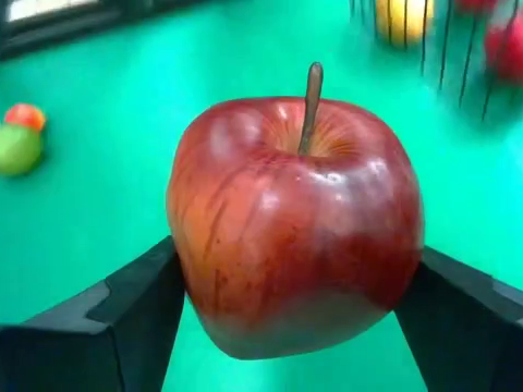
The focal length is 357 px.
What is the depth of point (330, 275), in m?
0.072
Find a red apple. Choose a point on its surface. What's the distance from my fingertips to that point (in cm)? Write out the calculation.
Where the fingertips would meet: at (295, 254), depth ≈ 10.9 cm
Red apple: at (294, 218), depth ≈ 7.0 cm
Ahead = object depth - fingertip depth = 7.0 - 10.9 = -3.9 cm
Right of the fingertips ≈ -0.4 cm
Down from the fingertips ≈ -1.4 cm
Straight-line distance = sqrt(ahead^2 + right^2 + down^2) = sqrt((-3.9)^2 + (-0.4)^2 + (-1.4)^2) = 4.2 cm
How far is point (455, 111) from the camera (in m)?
0.333
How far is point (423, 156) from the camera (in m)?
0.309
